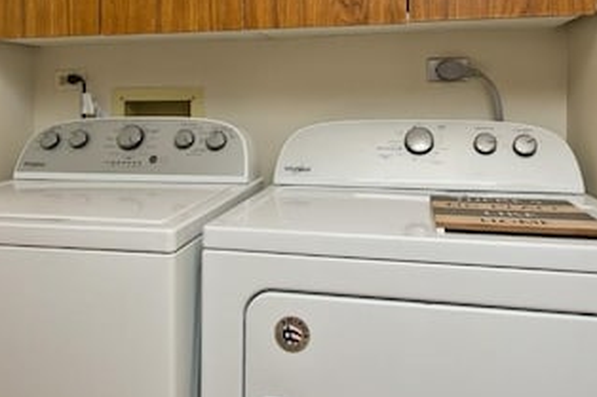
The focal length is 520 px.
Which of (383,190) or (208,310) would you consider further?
(383,190)

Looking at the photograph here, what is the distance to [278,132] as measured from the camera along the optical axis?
4.74 ft

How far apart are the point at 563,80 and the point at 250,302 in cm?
102

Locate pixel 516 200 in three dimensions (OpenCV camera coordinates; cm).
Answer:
(42, 0, 105)

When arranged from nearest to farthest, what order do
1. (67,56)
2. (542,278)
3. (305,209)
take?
(542,278) < (305,209) < (67,56)

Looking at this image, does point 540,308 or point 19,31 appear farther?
point 19,31

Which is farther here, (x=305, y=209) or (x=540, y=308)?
(x=305, y=209)

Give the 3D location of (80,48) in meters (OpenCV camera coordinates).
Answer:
(-0.66, -0.45, 1.48)

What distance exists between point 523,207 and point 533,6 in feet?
1.35

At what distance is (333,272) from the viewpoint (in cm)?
75

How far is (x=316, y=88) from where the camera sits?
4.64ft

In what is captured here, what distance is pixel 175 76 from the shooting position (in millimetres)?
1465

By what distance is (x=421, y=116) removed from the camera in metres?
1.37

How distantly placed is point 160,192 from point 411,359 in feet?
2.12

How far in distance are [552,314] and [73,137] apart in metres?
1.14

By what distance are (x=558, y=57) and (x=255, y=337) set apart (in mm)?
1048

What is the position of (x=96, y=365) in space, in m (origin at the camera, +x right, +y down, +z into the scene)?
(-0.30, 0.24, 0.80)

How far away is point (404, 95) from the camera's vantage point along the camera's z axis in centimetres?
138

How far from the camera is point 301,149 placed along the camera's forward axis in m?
1.28

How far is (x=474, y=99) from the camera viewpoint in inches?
53.3

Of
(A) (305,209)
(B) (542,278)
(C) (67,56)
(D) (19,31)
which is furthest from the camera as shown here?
(C) (67,56)

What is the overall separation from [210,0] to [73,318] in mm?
715

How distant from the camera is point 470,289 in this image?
2.36ft
